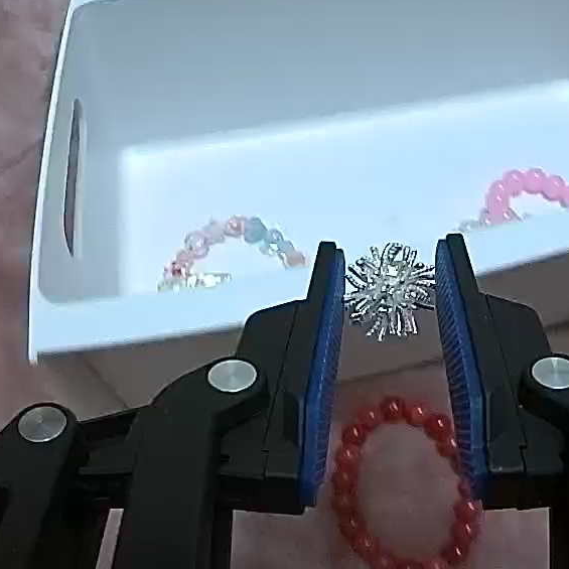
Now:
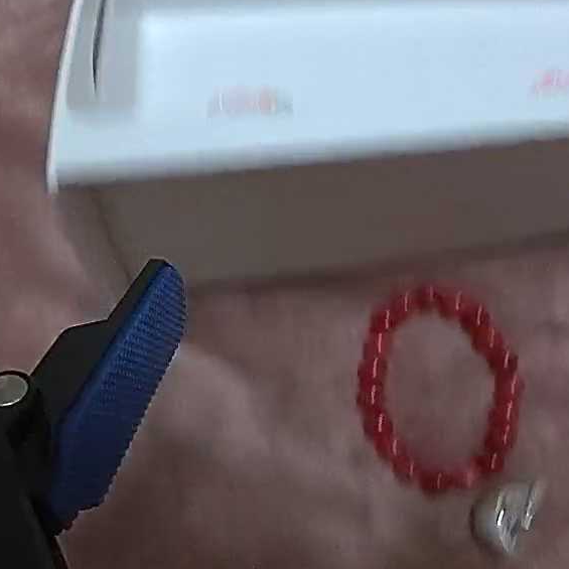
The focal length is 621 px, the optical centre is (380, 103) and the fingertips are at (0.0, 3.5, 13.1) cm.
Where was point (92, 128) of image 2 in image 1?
[64, 304]
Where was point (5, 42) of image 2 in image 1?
out of view
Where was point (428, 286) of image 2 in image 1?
[391, 402]
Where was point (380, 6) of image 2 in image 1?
[343, 121]
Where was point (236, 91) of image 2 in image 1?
[208, 225]
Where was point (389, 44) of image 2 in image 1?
[353, 160]
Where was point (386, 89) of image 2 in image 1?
[351, 207]
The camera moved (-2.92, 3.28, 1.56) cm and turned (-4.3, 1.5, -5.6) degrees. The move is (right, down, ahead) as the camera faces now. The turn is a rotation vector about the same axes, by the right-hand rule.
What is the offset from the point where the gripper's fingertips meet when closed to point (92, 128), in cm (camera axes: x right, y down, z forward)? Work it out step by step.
In image 1: (64, 304)
Lens distortion: too large to triangulate
Depth ≈ 13.3 cm
Right of the camera ≈ -6.7 cm
Down from the camera ≈ 0.6 cm
From the fingertips = (right, down, depth) − fingertips = (-6.7, 0.6, 13.3) − (0.0, 3.5, 13.1) = (-6.7, -2.9, 0.2) cm
If I closed now, would that point be between the fingertips? no
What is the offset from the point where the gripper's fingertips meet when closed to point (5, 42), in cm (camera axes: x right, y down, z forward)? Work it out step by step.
In image 1: out of view, so can't triangulate
Depth ≈ 25.4 cm
Right of the camera ≈ -17.7 cm
Down from the camera ≈ -2.9 cm
From the fingertips = (right, down, depth) − fingertips = (-17.7, -2.9, 25.4) − (0.0, 3.5, 13.1) = (-17.7, -6.4, 12.3) cm
If I closed now, would that point be between the fingertips? no
